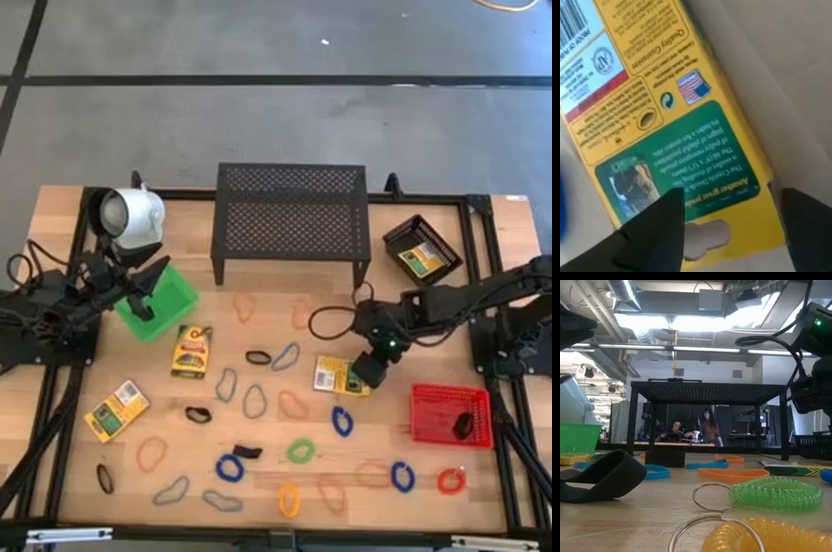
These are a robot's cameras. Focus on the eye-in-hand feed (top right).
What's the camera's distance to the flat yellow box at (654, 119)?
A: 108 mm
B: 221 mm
A

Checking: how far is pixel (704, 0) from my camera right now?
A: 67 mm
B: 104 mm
B

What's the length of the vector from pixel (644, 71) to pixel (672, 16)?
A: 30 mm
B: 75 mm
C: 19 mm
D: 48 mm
C

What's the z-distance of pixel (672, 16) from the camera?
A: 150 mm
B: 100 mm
B

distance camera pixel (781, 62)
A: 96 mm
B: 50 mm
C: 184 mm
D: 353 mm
A

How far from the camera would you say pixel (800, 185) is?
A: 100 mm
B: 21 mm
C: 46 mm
A

